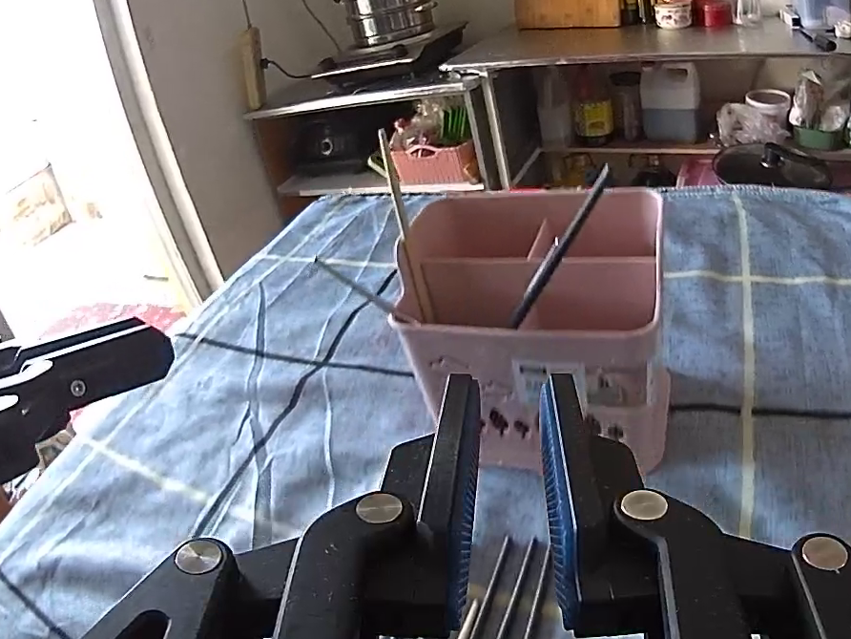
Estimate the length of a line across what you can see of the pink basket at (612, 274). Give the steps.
Physical size ~ 17.2 cm
Edge pixels: (525, 192), (534, 470)
Size in the image = sqrt((534 - 525)**2 + (470 - 192)**2) = 278 px
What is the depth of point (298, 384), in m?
0.443
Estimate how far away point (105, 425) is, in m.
0.428
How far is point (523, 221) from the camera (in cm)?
36.6
